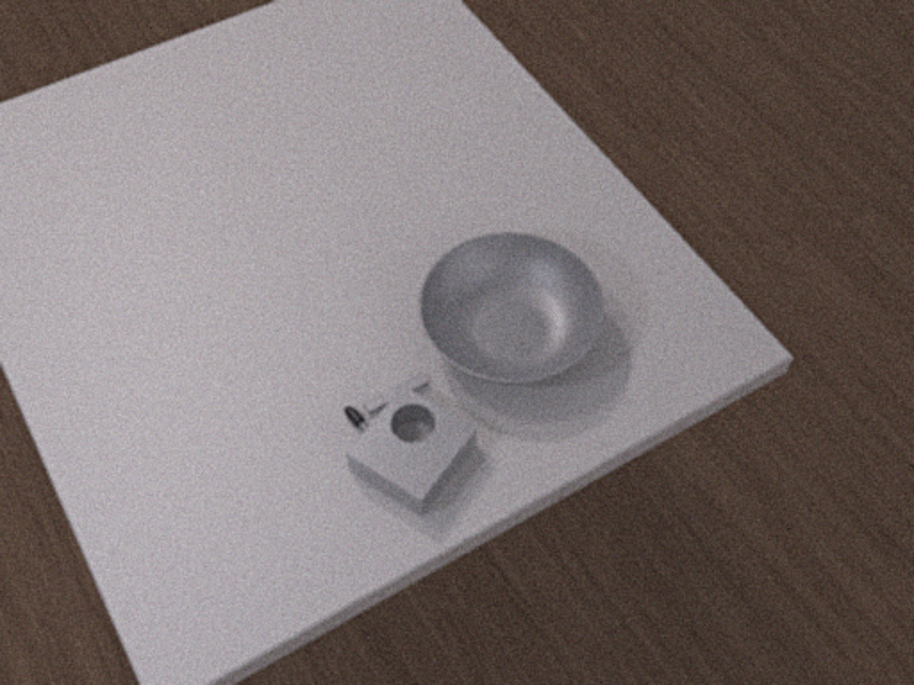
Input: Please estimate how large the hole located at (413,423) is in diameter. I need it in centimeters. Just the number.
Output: 4.1
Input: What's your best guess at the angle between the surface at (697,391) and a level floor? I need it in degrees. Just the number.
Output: 0
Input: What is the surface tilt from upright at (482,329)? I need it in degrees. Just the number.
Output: 90
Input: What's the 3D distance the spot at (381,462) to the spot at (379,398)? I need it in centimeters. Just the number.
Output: 8.5
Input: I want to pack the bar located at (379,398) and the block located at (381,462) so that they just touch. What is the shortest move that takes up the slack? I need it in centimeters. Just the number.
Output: 0.5
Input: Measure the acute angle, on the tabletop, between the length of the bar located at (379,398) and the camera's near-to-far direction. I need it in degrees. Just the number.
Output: 59
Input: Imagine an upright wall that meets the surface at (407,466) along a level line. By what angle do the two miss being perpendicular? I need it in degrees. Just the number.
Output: 0
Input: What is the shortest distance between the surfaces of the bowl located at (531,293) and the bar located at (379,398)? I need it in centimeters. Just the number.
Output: 2.8
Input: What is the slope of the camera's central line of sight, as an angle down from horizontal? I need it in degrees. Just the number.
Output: 56
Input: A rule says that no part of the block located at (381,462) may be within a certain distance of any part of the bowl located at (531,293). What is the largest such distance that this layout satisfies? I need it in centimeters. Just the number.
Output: 3.8
